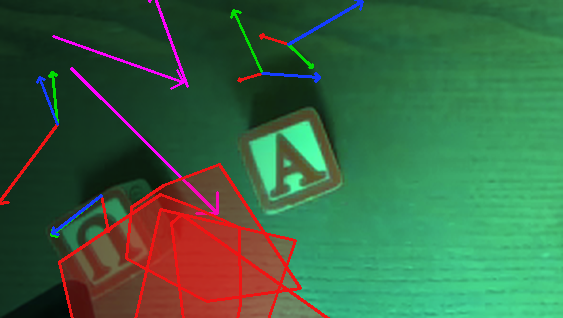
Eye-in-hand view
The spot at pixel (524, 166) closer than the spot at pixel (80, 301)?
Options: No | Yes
No
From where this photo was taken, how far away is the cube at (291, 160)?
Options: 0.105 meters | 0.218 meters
0.218 meters
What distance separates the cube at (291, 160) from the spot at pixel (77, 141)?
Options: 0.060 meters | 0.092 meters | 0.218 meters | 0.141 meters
0.092 meters
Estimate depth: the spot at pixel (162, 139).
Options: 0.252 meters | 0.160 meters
0.252 meters
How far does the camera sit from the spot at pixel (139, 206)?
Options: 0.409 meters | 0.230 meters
0.230 meters
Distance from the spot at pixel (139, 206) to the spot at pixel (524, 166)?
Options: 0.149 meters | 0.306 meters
0.149 meters
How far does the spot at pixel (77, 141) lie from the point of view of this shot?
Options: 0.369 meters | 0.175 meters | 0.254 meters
0.254 meters
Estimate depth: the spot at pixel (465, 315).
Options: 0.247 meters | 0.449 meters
0.247 meters
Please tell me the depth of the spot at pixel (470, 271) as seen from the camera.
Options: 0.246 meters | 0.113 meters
0.246 meters
